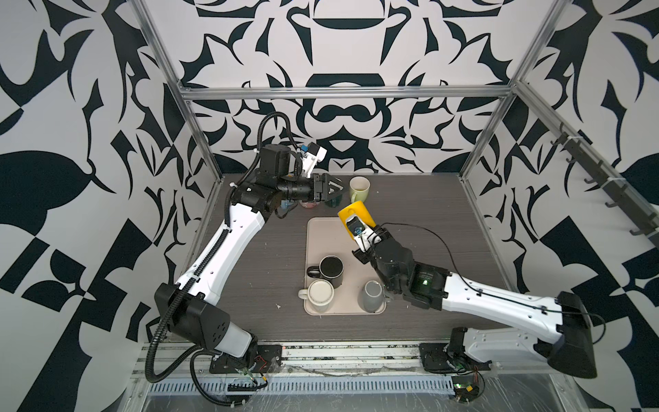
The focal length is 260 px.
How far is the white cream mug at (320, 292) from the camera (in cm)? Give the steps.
Opposite edges: (310, 304), (329, 281)
Physical size ≈ 9.0 cm
Apparent size = √((329 - 310)² + (304 - 281)²) = 30 px
Depth = focal length · physical size / apparent size = 260 · 9.0 / 30 = 78.0 cm
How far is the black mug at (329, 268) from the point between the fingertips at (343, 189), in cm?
29.7
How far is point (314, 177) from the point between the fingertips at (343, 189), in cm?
11.1
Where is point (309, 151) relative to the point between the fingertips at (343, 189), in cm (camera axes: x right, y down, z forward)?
-8.5, -9.0, -4.6
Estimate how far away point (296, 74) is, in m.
0.93
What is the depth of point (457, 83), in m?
0.95
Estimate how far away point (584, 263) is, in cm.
69.7
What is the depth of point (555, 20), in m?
0.77
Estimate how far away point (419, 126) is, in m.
1.09
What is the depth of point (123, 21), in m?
0.72
